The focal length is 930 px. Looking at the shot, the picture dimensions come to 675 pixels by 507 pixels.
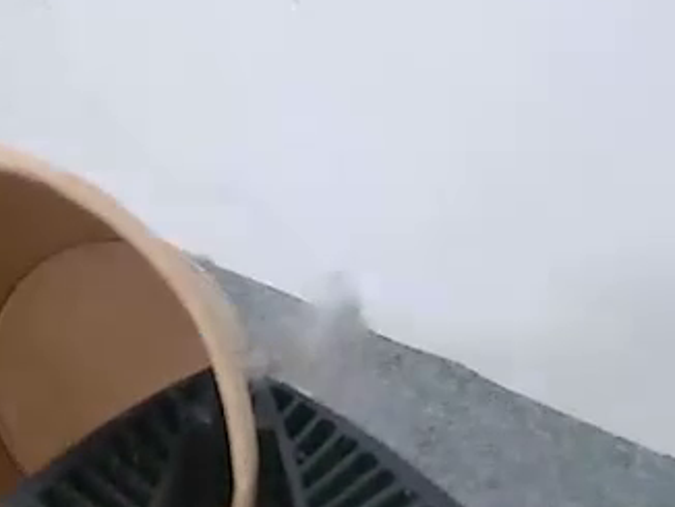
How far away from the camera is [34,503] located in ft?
0.315

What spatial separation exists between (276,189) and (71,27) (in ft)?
0.511

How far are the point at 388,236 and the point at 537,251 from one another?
0.078 meters

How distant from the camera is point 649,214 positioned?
377mm

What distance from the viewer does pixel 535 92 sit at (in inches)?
14.87

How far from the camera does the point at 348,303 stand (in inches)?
19.67

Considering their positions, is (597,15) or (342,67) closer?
(597,15)

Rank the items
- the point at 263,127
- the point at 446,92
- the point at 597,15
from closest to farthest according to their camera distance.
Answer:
the point at 597,15, the point at 446,92, the point at 263,127

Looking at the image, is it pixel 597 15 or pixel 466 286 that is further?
pixel 466 286

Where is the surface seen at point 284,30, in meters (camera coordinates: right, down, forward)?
(-0.025, -0.105, 0.434)

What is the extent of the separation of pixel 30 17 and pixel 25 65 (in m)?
0.037

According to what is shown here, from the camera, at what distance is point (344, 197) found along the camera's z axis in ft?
1.527

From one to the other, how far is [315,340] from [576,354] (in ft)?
0.433

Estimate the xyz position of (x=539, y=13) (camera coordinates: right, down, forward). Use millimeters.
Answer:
(78, -93, 359)

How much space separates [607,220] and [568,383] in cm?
9.0

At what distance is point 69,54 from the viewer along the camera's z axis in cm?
53.7

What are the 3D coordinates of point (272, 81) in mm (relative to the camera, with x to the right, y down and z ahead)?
(-32, -85, 454)

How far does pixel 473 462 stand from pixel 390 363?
0.227 feet

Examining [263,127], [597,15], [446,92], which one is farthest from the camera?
[263,127]

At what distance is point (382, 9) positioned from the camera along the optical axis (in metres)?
0.398

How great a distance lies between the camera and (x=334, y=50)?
424 millimetres

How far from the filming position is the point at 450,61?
39.2 centimetres
